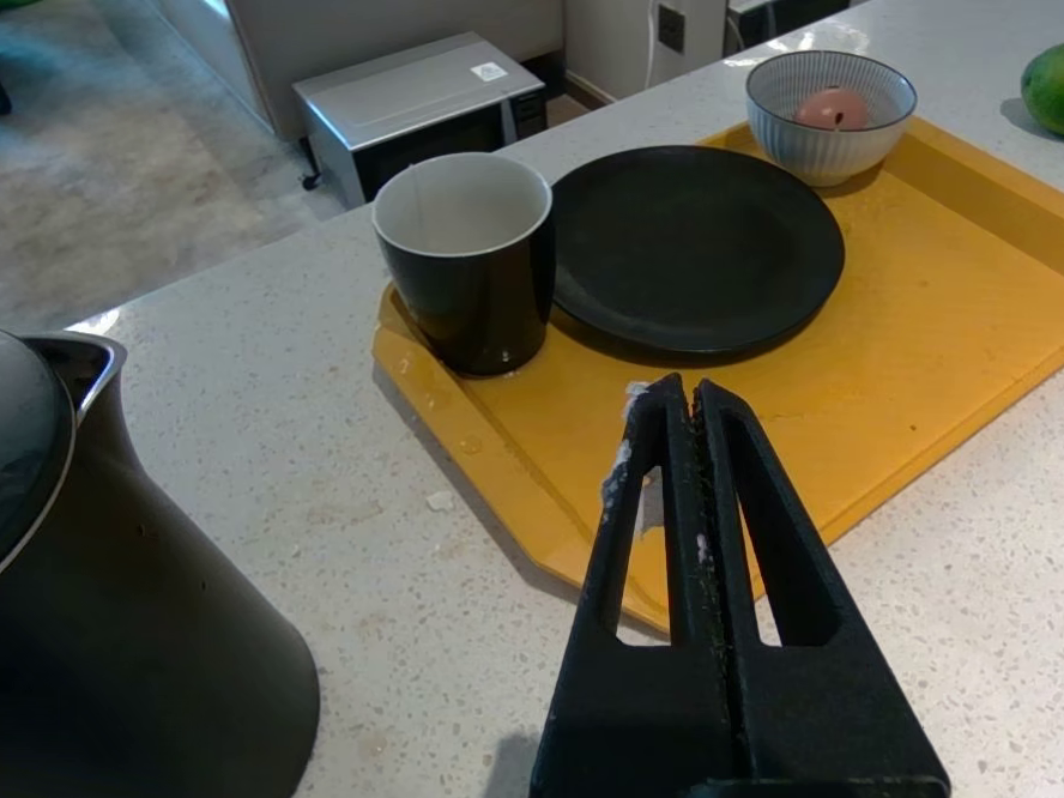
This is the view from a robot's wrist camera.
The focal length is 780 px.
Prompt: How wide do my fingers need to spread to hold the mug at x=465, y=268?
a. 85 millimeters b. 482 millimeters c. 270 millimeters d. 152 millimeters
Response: a.

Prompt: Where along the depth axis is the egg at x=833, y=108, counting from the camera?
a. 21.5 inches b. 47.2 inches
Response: a.

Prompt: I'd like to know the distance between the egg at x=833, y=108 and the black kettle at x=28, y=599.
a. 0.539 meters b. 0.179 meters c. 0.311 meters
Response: a.

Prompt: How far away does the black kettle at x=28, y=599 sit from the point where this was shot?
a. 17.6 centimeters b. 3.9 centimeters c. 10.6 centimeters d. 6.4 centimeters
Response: a.

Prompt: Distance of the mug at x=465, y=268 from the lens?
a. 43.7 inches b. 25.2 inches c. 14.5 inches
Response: c.

